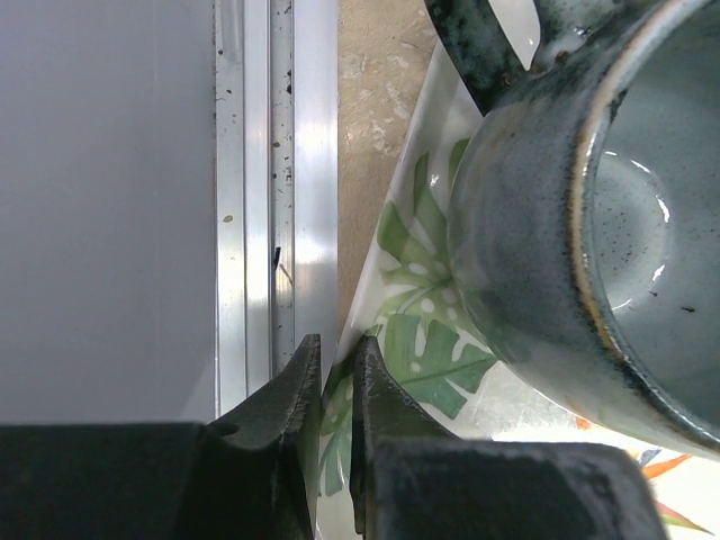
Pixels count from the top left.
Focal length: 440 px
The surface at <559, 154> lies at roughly 6.9 cm from the camera.
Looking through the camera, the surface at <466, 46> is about 11.9 cm away.
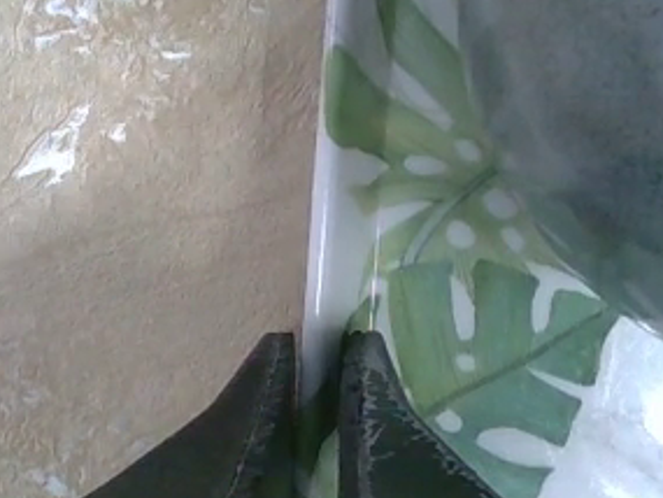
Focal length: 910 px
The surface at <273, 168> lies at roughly 15.0 cm from the camera.
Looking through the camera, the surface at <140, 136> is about 14.8 cm away.
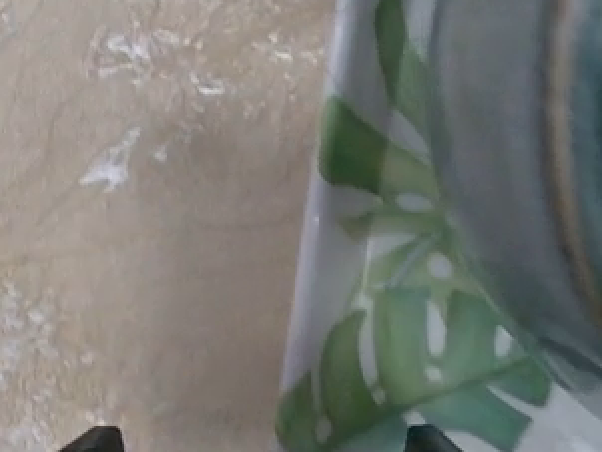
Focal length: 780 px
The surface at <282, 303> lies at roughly 15.7 cm from the camera.
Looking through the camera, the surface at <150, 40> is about 15.3 cm away.
